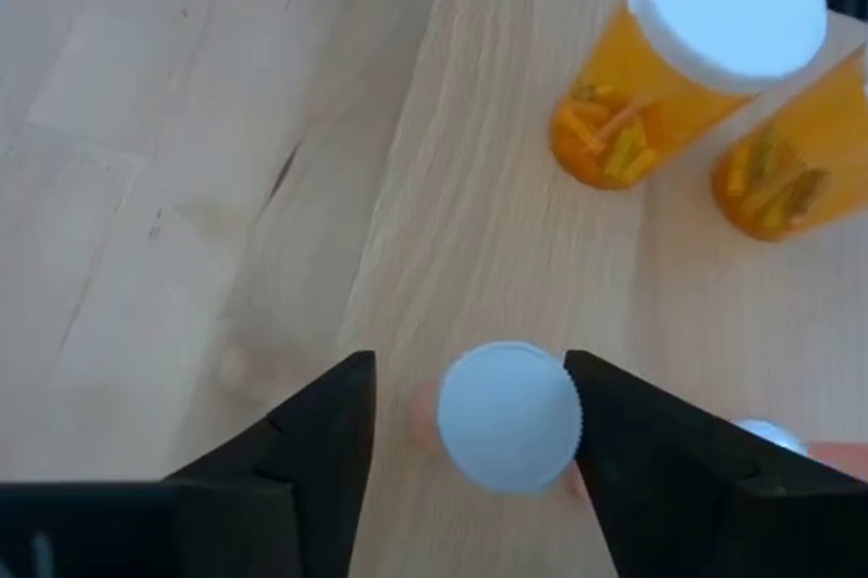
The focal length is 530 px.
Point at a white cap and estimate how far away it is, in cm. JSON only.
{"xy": [736, 36], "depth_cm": 11.6}
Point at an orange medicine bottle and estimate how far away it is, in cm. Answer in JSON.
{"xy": [700, 46], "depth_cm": 11.4}
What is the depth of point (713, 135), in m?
0.191
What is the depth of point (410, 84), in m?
0.179
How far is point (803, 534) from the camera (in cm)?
4.5
